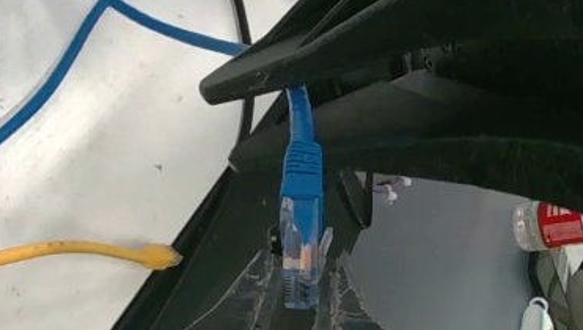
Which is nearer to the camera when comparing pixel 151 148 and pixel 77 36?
pixel 77 36

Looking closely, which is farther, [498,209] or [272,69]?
[498,209]

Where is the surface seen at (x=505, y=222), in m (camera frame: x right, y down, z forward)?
(0.272, 0.073, 0.848)

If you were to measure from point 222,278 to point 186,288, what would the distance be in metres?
0.03

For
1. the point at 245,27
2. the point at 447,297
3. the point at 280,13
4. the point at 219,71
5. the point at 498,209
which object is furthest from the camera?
the point at 498,209

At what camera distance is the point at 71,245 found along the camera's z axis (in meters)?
0.34

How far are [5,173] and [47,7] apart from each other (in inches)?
3.82

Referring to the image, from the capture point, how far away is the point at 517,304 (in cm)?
83.2

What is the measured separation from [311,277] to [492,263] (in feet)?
2.31

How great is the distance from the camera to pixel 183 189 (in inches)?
16.89

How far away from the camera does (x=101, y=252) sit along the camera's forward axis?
1.156 feet

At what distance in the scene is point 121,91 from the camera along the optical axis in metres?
0.41

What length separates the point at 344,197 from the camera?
21.77 inches

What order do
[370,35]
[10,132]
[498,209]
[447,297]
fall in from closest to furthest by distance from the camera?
[370,35] < [10,132] < [447,297] < [498,209]

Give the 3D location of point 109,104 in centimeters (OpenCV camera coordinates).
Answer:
(-10.3, -3.4, 39.6)

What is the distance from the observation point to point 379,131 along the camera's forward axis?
0.20m

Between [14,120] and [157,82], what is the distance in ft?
0.35

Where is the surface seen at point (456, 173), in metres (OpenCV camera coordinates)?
(0.047, 0.003, 0.193)

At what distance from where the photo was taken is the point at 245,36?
503 mm

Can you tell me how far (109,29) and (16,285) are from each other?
0.16 m

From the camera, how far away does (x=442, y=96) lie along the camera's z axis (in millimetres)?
205

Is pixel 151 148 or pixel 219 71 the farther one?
pixel 151 148
